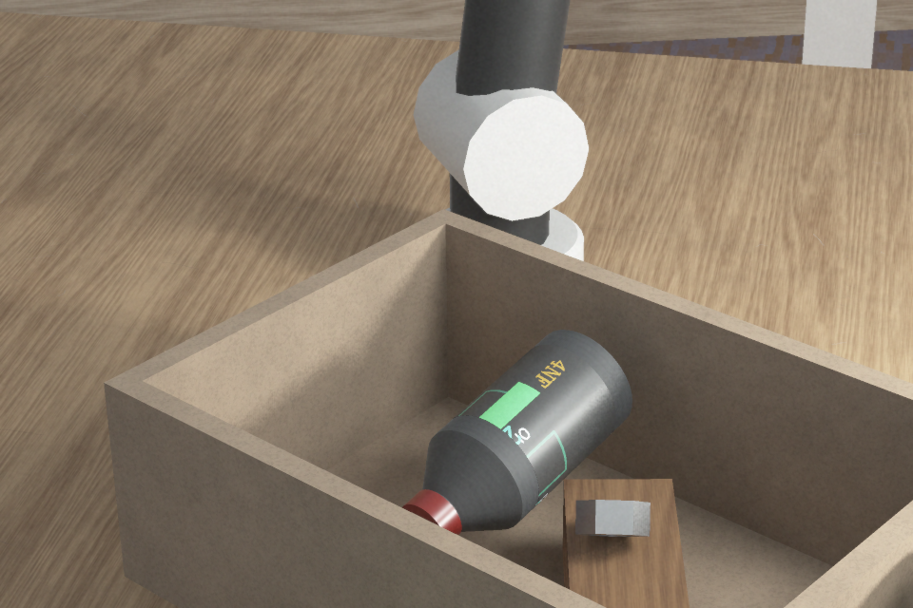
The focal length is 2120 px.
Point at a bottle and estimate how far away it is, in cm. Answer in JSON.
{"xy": [522, 435], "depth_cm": 107.8}
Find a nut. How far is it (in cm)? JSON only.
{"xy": [612, 518], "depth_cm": 103.8}
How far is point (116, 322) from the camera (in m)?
1.372
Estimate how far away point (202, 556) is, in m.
1.068
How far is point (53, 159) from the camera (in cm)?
159.8
